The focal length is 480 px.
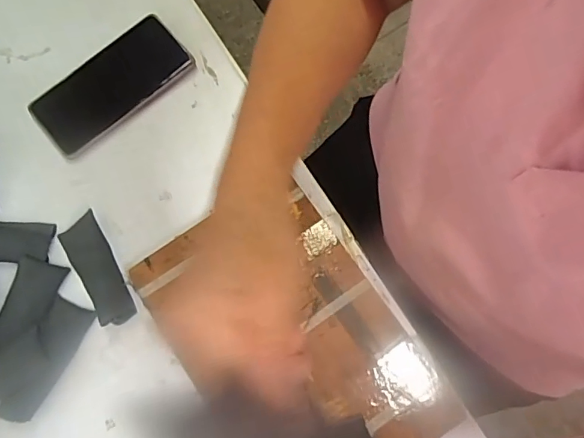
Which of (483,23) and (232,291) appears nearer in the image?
(232,291)

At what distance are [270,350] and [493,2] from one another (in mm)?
192

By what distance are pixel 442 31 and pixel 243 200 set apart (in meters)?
0.145

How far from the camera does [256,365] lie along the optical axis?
0.189 meters

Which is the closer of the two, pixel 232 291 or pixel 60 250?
pixel 232 291

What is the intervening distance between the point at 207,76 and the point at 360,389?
0.340m

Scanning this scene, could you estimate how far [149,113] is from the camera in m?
0.478

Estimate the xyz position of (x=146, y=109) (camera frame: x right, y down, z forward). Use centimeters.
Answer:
(-14.8, -11.2, 47.9)

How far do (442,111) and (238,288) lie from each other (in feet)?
0.569

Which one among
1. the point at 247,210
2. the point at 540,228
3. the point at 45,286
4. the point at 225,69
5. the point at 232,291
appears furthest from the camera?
the point at 225,69

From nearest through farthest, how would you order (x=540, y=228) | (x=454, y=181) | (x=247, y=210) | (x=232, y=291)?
(x=232, y=291) < (x=247, y=210) < (x=540, y=228) < (x=454, y=181)

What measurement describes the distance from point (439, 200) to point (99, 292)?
0.299 meters

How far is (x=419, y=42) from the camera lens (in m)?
0.276

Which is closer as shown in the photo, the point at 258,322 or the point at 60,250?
the point at 258,322

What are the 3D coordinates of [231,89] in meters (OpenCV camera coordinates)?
(-0.064, -0.135, 0.491)

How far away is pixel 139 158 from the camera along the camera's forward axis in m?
0.470

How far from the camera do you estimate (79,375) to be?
0.431m

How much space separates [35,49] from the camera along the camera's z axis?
1.634ft

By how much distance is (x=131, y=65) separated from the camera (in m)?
0.486

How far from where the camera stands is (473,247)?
0.337m

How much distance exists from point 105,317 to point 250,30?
3.717 feet

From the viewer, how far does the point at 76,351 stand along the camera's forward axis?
0.435 m

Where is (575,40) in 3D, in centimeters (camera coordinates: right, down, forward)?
(12.3, -7.8, 20.8)
